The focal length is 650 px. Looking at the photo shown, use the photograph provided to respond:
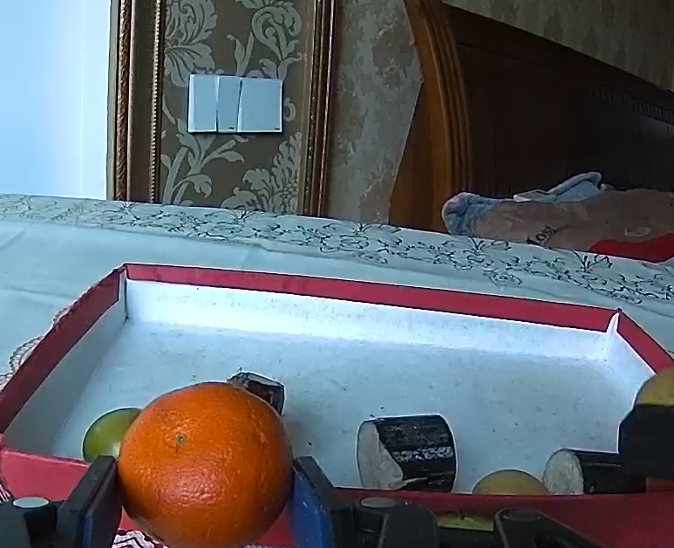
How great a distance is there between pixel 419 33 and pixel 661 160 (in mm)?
1418

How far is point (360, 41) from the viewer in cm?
122.8

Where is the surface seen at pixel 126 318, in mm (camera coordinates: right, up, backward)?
(-124, -26, -373)

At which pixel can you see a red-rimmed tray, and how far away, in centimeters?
(648, 509), 21.5 centimeters

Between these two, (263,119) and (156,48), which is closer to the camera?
(156,48)

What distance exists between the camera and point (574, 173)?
5.540 ft

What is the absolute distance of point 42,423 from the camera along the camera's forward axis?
244 mm

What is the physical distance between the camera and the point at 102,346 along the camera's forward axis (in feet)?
1.076

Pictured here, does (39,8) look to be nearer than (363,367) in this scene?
No

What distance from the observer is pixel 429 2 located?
1.273 m

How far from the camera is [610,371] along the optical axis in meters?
0.388

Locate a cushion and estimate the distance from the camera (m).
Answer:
[578,215], 1.303 m

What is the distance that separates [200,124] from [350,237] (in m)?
0.454

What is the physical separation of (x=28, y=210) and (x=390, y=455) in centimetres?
53.2

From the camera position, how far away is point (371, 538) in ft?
0.344

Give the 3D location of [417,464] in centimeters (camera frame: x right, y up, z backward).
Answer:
(3.1, -6.8, -23.0)

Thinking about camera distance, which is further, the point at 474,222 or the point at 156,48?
the point at 474,222

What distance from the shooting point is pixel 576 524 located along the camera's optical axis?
0.214 metres

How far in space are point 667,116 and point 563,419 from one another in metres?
2.420
